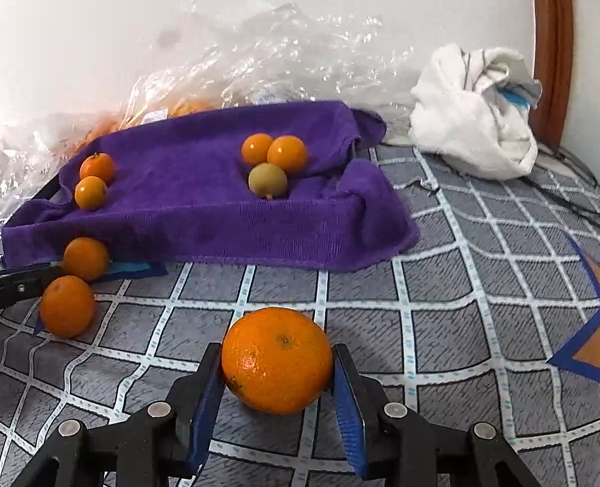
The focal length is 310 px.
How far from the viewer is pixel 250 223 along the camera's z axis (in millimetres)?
170

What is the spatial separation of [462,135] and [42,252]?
14.72 inches

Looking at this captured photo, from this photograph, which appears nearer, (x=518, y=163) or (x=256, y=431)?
(x=256, y=431)

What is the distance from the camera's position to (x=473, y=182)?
0.241m

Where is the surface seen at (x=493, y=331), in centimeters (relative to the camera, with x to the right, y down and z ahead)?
(9.5, 4.0, 12.4)

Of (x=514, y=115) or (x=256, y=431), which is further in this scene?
(x=514, y=115)

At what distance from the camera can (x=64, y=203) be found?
25.1 cm

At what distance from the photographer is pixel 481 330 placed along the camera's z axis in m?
0.126

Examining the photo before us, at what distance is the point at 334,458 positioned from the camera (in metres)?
0.095

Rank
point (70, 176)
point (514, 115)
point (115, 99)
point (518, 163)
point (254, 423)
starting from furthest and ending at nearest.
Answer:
point (115, 99)
point (70, 176)
point (514, 115)
point (518, 163)
point (254, 423)

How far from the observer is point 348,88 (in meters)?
0.378

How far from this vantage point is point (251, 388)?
94 mm

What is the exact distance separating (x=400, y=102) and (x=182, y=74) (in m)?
0.325

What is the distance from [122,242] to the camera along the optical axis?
18.4cm

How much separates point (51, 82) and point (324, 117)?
0.586 meters

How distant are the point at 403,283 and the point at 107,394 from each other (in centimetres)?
16.6

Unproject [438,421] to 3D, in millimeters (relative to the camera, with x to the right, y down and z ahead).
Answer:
(58, 70, 100)

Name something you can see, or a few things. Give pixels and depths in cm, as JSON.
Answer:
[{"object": "orange", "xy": [277, 360], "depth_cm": 9.7}]
